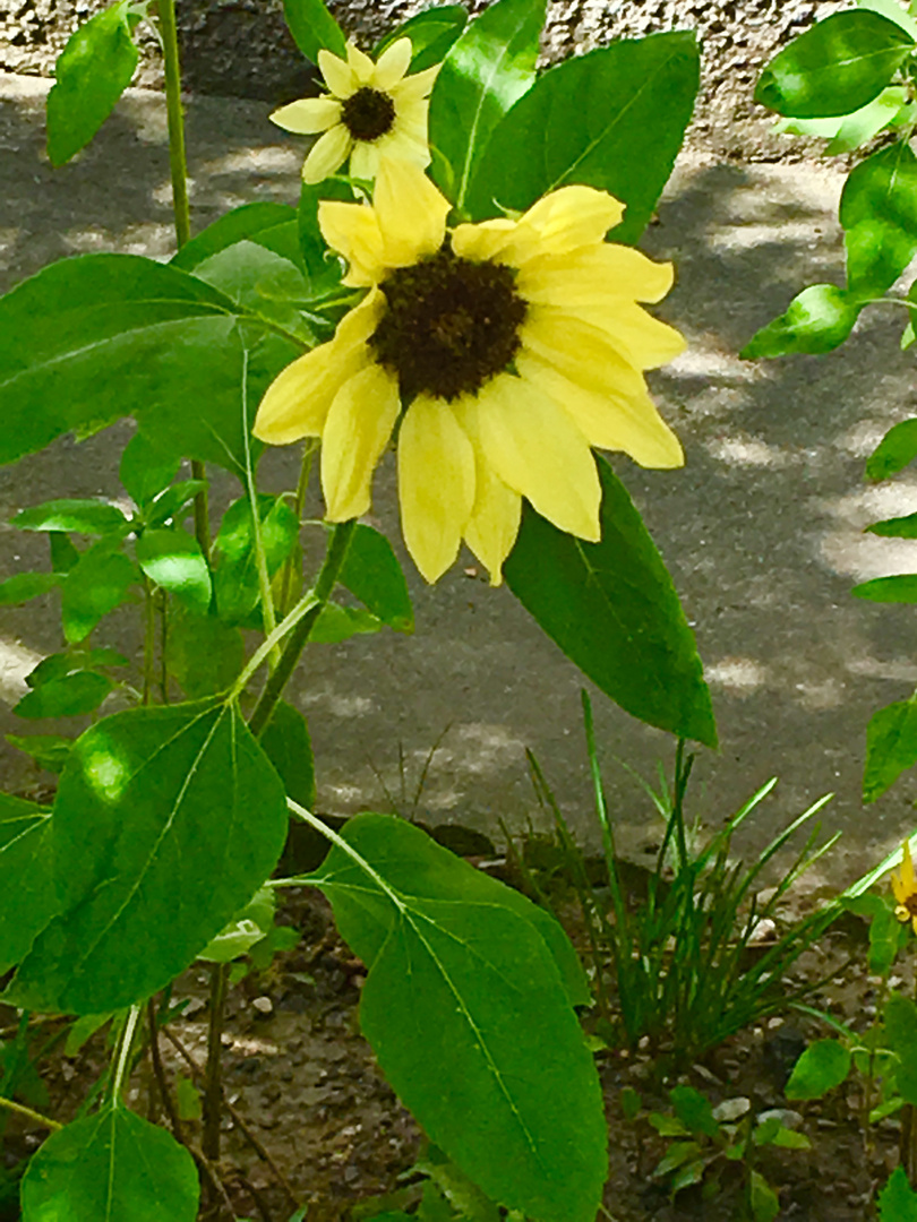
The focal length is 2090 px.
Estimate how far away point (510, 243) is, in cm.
50.2
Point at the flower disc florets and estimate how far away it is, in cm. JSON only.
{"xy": [447, 324], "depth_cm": 51.8}
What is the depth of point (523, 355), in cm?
53.3
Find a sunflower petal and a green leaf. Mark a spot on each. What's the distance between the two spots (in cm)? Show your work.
Sunflower petal: pixel (433, 485), depth ≈ 53.4 cm
Green leaf: pixel (157, 850), depth ≈ 55.6 cm
Difference in the image plane ≈ 12.1 cm
Depth difference = 55.6 - 53.4 = 2.2 cm
Straight-line distance = sqrt(difference in the image plane^2 + depth difference^2) = sqrt(12.1^2 + 2.2^2) = 12.3 cm
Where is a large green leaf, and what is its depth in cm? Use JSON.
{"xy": [614, 612], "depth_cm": 54.4}
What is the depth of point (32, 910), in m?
0.620
